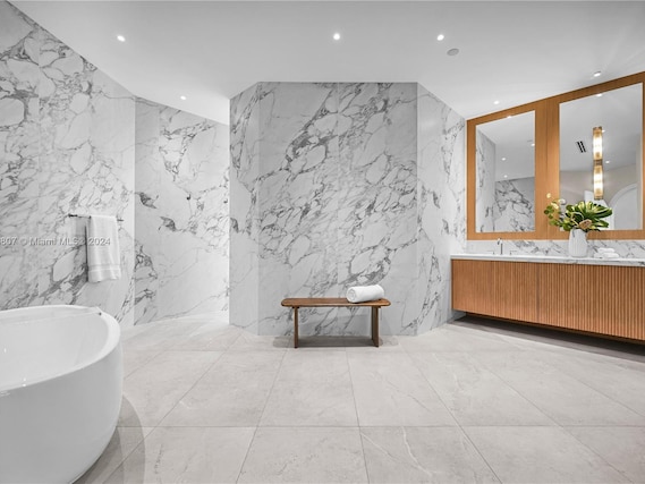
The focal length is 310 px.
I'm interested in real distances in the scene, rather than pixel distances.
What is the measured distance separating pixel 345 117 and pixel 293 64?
697 millimetres

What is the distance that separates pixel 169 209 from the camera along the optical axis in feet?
12.5

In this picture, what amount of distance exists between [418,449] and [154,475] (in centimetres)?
115

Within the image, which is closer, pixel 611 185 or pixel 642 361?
pixel 642 361

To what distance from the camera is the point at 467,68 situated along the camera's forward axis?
9.39 ft

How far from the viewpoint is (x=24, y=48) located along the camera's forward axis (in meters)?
2.42

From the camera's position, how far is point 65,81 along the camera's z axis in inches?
109

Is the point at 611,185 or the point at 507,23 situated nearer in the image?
the point at 507,23

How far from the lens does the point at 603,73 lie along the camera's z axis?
9.39 feet

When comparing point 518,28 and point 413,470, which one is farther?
point 518,28

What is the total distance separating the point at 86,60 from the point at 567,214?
4.94m

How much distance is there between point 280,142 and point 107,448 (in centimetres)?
269

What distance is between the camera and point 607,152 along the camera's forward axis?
9.90 ft

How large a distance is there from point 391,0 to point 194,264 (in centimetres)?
348

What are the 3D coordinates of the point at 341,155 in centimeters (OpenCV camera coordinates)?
(20, -89, 317)

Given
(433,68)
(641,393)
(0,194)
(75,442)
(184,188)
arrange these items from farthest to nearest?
(184,188) → (433,68) → (0,194) → (641,393) → (75,442)

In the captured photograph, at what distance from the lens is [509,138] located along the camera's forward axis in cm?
364

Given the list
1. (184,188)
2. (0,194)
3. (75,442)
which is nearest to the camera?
(75,442)

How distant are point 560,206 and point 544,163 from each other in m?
0.51

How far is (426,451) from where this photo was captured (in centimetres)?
140

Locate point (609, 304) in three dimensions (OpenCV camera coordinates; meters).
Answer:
(2.49, 0.54, 2.62)

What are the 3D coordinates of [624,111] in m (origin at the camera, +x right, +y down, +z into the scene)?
(2.93, -1.27, 2.93)

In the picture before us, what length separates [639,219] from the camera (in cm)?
285
